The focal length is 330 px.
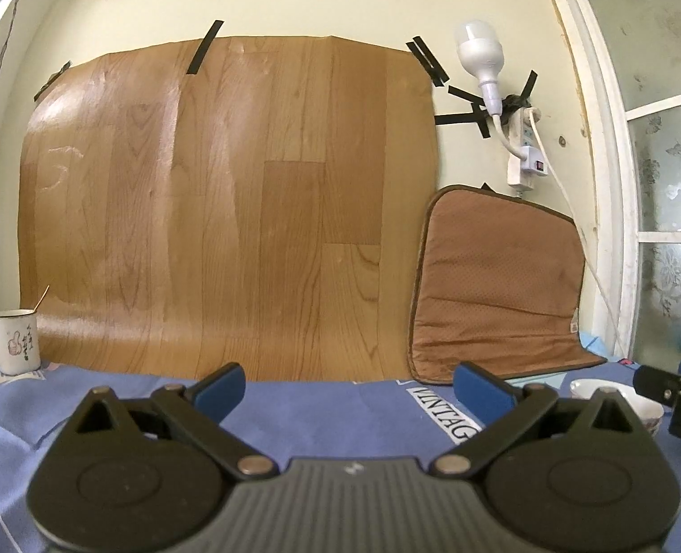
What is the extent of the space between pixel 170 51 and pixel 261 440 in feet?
1.981

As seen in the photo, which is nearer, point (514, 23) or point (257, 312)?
point (257, 312)

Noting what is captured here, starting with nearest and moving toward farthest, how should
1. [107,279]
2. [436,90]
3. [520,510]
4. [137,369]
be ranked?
1. [520,510]
2. [137,369]
3. [107,279]
4. [436,90]

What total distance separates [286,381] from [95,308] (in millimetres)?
349

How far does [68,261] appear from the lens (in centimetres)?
42.7

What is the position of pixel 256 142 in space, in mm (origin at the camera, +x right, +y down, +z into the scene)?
(-127, -201, 460)

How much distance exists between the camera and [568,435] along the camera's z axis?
5.8 cm

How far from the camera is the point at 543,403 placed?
0.077 m

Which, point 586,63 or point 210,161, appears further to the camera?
point 586,63

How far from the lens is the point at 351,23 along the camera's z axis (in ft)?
1.546

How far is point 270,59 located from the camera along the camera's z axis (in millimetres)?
450

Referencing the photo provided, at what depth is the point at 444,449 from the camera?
242 millimetres

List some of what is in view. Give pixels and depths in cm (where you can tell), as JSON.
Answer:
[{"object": "white enamel mug", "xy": [14, 339]}, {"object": "wood-pattern sheet", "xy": [230, 204], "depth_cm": 46.4}, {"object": "bowls", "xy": [645, 412]}]

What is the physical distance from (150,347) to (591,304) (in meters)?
0.846

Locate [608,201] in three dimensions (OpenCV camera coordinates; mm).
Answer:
(573, -169, 531)

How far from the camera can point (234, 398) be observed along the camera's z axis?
12.0 cm

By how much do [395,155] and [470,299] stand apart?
0.256 m

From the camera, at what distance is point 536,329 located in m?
0.525
